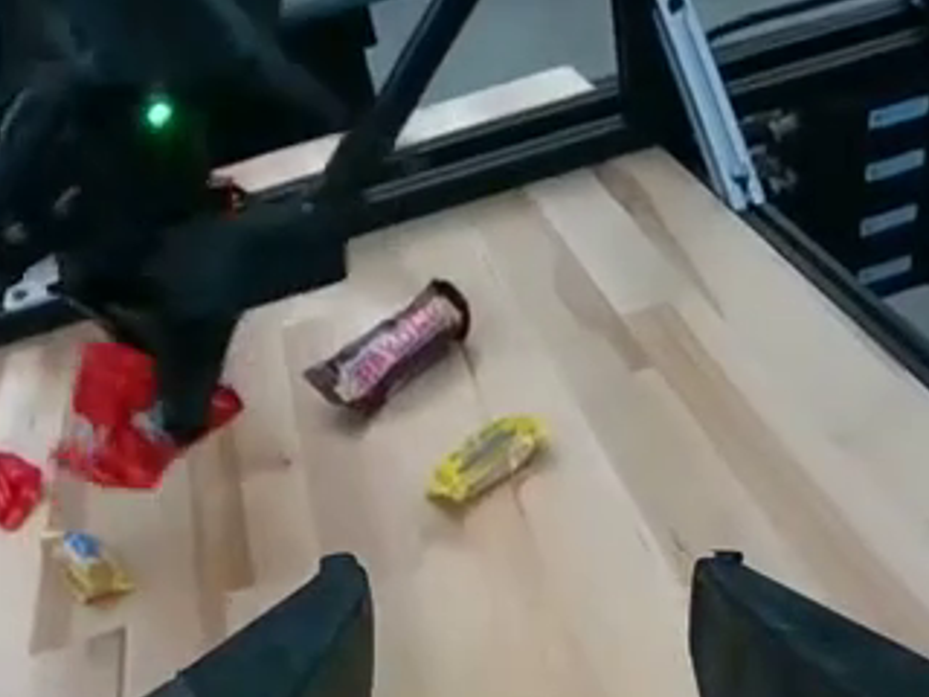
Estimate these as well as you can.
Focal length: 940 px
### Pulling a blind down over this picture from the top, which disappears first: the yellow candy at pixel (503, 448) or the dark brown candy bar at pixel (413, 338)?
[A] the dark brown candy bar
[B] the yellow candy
A

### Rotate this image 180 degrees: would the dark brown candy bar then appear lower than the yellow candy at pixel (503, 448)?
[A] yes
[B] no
A

